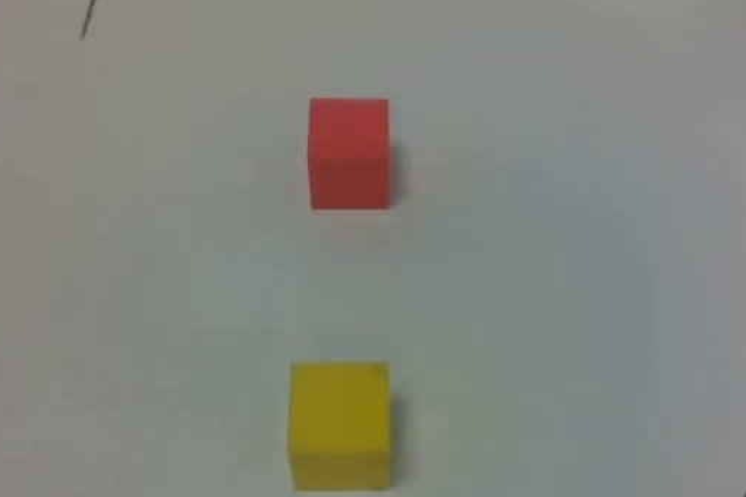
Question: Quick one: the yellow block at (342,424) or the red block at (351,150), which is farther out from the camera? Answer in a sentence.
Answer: In this photo, of the red block at (351,150) and the yellow block at (342,424), the more distant one is the red block.

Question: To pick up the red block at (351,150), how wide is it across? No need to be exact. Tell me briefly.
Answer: For the red block at (351,150), the width is 4 cm.

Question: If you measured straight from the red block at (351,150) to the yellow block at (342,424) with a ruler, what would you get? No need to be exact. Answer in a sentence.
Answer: The actual distance between the red block at (351,150) and the yellow block at (342,424) is close to 15 cm.

